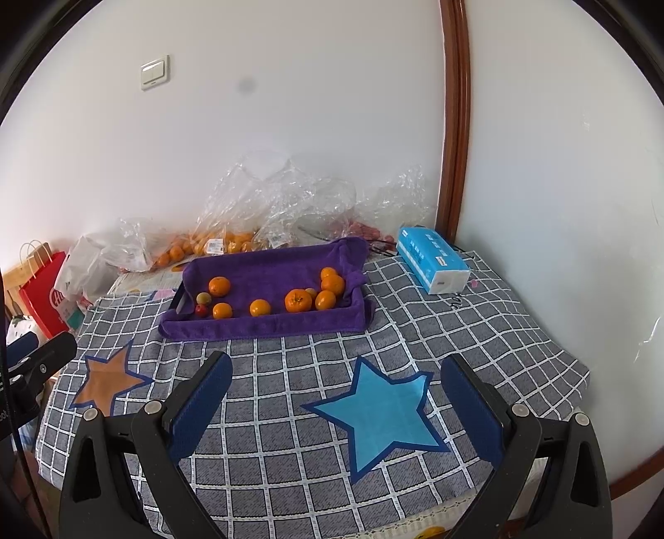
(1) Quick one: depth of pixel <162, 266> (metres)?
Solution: Approx. 0.53 metres
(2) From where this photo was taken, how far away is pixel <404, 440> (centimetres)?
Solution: Approx. 24 centimetres
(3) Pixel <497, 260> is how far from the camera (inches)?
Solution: Approx. 21 inches
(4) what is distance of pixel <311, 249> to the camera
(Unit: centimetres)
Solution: Approx. 53 centimetres
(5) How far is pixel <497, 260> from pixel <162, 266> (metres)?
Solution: Approx. 0.84 metres
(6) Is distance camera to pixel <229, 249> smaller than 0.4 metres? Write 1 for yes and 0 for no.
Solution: 0
